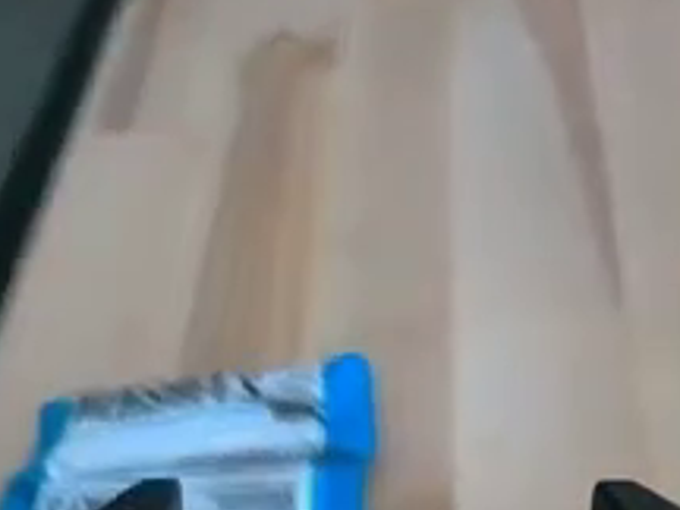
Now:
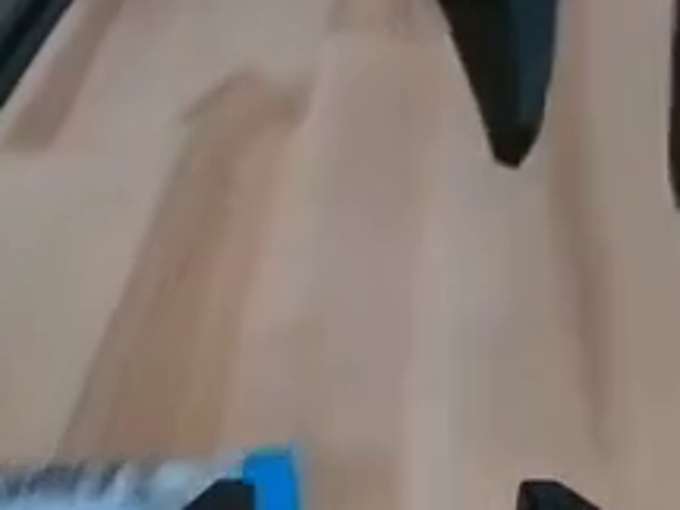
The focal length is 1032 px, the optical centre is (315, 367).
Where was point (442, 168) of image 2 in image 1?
[461, 80]
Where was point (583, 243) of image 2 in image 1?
[587, 124]
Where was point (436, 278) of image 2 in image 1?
[464, 175]
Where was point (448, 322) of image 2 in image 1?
[477, 209]
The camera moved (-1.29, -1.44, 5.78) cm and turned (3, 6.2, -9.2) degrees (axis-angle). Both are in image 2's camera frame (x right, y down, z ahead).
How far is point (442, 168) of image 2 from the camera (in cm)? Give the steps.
In image 1: (461, 80)
Lens distortion: small
Without the rotation = (461, 80) rotated by (-3, -6.2, 9.2) degrees = (386, 158)
Disparity in x = 386 - 442 = -56 px
Pixels from centre = 386 - 315 = 71 px
Depth = (focal length × move right - pixels from centre × move ahead) / disparity = (1032 × (-1.29) - 71 × 5.78) / (-56) = (-1331.28 - 410.38) / (-56) = -1741.66 / (-56) = 31.1 cm
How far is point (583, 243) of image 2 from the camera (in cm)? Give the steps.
In image 1: (587, 124)
Lens distortion: small
Without the rotation = (587, 124) rotated by (-3, -6.2, 9.2) degrees = (498, 221)
Disparity in x = 498 - 583 = -85 px
Pixels from centre = 498 - 315 = 183 px
Depth = (focal length × move right - pixels from centre × move ahead) / disparity = (1032 × (-1.29) - 183 × 5.78) / (-85) = (-1331.28 - 1057.74) / (-85) = -2389.02 / (-85) = 28.1 cm
